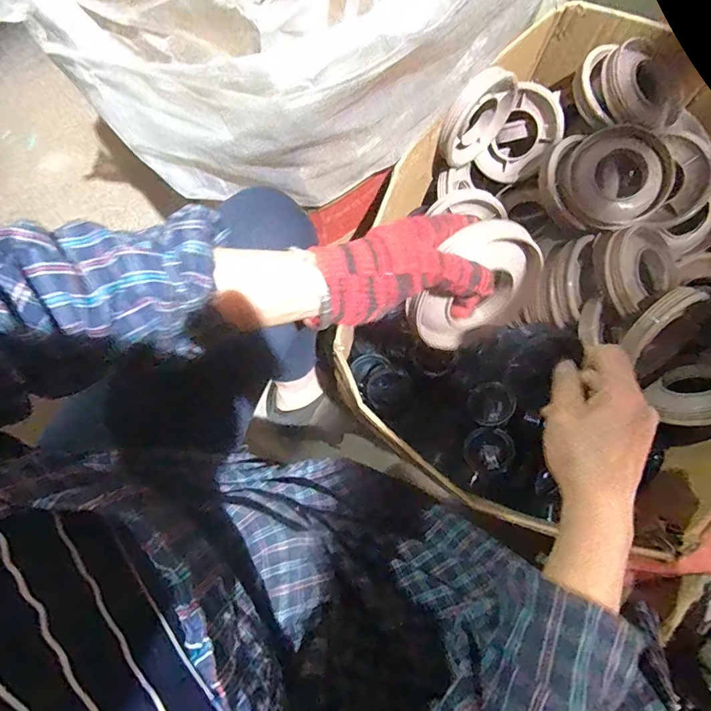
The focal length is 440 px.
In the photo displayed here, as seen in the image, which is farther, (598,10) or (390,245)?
(598,10)

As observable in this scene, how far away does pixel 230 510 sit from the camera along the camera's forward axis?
1.298 feet

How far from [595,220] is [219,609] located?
612 mm

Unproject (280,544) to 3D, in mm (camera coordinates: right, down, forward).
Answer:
(-66, 168, 390)

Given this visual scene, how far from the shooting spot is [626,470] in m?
0.300

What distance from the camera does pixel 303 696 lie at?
1.119 feet

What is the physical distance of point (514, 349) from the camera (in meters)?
0.636

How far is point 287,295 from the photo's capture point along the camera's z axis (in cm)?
32.6

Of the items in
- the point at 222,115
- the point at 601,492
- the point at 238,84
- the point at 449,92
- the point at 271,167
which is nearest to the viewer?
the point at 601,492

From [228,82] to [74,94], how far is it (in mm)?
903

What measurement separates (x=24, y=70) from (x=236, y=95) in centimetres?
102.4

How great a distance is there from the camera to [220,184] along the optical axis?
0.479m

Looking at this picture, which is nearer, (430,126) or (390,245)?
(390,245)

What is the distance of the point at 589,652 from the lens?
260 mm

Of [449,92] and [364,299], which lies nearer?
[364,299]

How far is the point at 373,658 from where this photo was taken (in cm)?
35.5

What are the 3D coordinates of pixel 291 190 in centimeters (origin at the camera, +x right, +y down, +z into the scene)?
(-6.8, -17.5, 46.6)

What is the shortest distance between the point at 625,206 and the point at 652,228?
0.162 feet

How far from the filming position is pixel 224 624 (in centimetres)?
23.5

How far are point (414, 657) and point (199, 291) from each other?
32.2 centimetres

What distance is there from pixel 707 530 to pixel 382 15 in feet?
1.813

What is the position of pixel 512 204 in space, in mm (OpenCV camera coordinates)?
(240, -231, 673)

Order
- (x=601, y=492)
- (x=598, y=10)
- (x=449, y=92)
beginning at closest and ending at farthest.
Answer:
(x=601, y=492) < (x=449, y=92) < (x=598, y=10)
